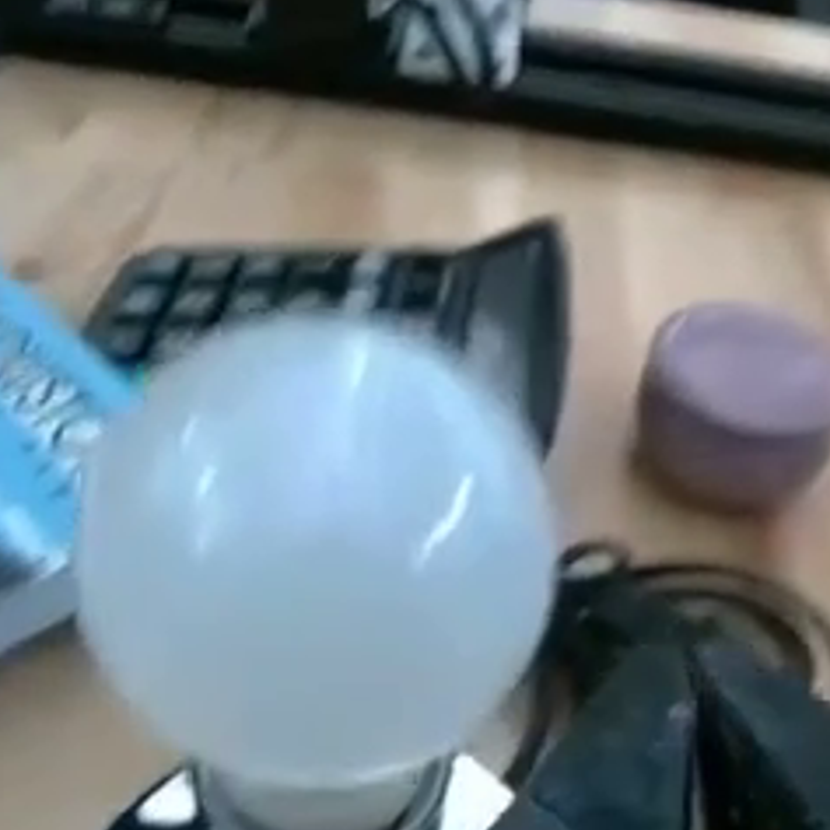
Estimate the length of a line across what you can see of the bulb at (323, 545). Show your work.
Real size ≈ 5.2 cm
Opposite edges: (159, 735), (471, 375)
Apparent size = √((471 - 159)² + (735 - 375)²) = 476 px
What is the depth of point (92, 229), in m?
0.40
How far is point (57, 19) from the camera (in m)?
0.48
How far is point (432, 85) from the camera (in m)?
0.50
